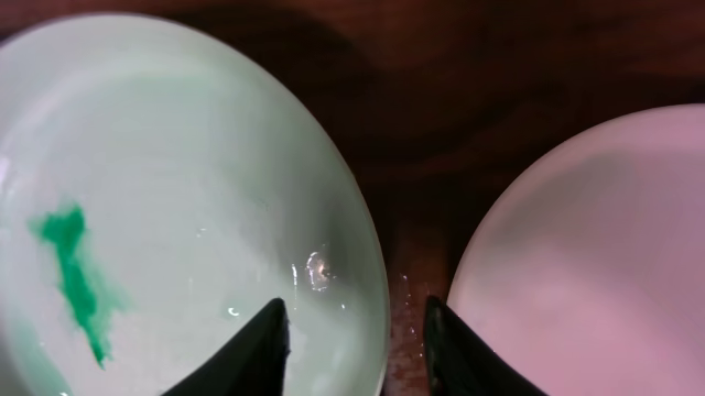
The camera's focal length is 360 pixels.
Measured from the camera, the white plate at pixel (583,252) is 14.6cm away.
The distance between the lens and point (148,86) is 13.4cm.
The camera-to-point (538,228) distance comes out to 14.6cm.
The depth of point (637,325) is 14.6cm.
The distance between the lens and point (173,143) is 14.0cm.
